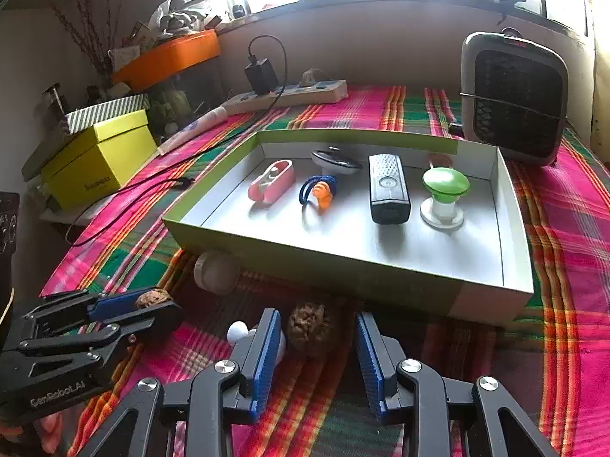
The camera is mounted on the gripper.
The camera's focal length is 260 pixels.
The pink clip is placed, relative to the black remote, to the left in this shot.
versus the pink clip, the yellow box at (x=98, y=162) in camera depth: farther
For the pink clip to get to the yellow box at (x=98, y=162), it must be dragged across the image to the left.
